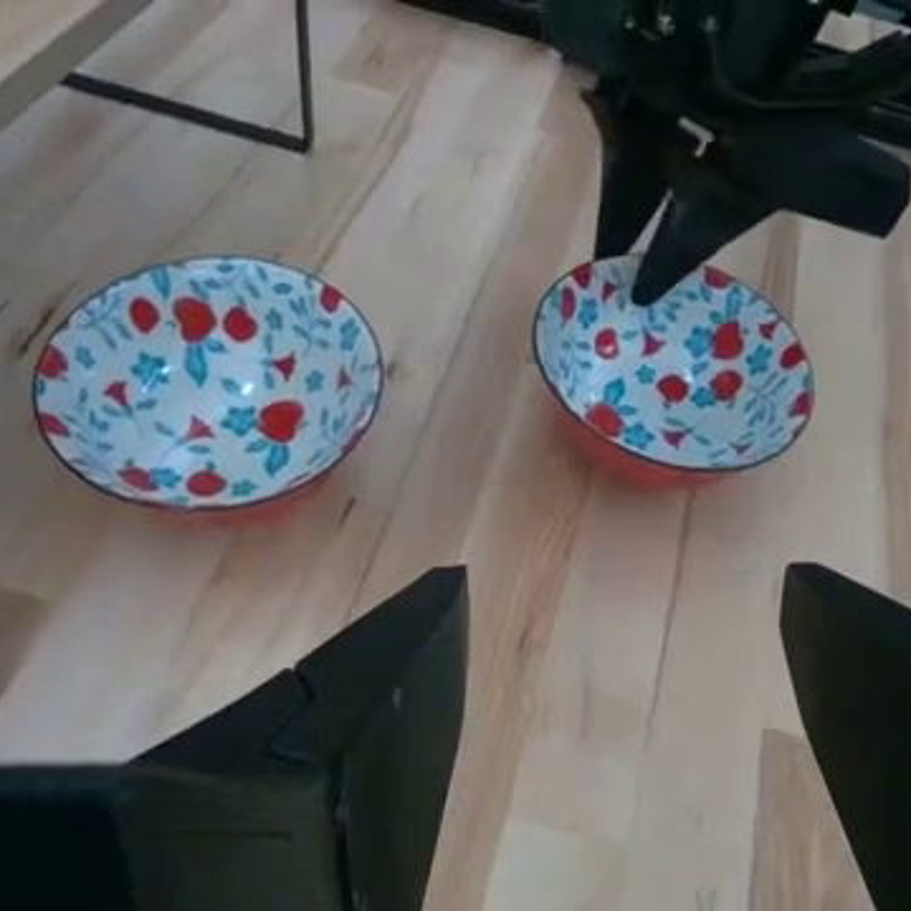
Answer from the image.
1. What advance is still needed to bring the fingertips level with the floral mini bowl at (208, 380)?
Around 23.8 centimeters forward.
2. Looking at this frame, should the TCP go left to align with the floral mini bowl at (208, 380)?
Yes.
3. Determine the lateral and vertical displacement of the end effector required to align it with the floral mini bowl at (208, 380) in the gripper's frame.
You'd move 15.9 centimeters left and 2.9 centimeters down.
